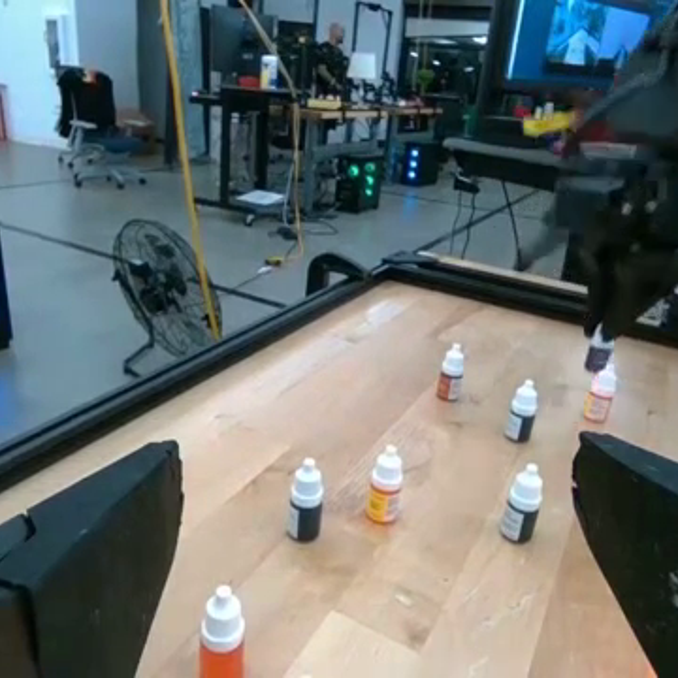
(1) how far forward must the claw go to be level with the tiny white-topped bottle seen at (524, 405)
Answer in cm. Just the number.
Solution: 32
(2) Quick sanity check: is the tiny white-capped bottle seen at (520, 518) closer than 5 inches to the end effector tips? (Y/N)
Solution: N
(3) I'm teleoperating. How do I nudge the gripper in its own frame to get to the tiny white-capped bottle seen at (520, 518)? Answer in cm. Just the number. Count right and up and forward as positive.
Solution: 11, -16, 21
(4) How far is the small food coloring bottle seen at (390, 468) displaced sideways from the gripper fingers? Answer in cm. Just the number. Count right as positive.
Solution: 3
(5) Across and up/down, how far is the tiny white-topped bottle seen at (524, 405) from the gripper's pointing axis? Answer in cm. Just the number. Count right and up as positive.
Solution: 14, -14
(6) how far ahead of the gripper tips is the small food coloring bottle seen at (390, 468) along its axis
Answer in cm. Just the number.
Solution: 22
